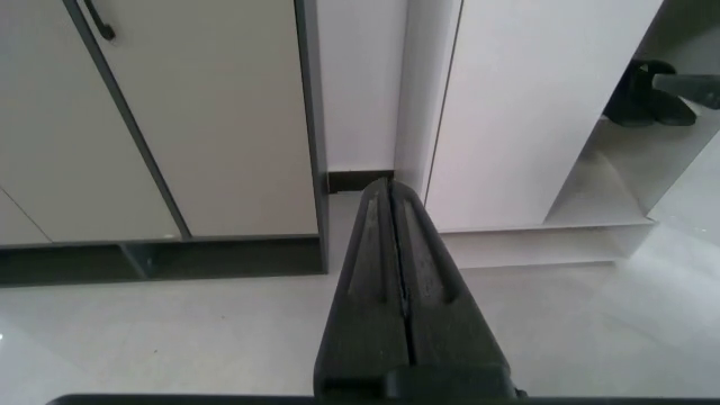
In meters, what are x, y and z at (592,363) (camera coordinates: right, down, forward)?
(0.412, 0.275, 0.643)

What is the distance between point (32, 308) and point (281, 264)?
472 millimetres

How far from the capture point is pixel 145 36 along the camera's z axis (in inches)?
15.57

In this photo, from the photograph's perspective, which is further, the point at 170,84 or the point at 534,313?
the point at 534,313

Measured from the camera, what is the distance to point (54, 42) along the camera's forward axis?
0.40m

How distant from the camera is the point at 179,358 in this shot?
63.1 centimetres

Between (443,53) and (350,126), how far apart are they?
0.38m

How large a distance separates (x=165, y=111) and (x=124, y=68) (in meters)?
0.06

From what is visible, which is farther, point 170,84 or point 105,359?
point 105,359

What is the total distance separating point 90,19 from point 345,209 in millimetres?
598

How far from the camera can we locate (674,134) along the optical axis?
64.1 centimetres

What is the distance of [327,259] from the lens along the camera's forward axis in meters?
0.77

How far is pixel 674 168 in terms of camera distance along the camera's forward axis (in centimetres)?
64.0

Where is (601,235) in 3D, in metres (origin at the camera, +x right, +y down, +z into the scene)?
(0.545, 0.062, 0.819)

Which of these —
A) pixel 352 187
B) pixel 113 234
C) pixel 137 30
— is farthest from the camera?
pixel 352 187

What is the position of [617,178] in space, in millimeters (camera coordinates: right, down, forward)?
(545, -63, 769)

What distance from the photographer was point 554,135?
0.55 m

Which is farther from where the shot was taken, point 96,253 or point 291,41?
point 96,253

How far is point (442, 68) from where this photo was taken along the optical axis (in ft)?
1.53

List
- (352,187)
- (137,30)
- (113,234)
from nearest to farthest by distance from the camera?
(137,30), (113,234), (352,187)

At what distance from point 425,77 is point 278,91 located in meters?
0.21

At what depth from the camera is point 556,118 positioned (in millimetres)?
528

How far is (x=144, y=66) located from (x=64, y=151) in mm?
191
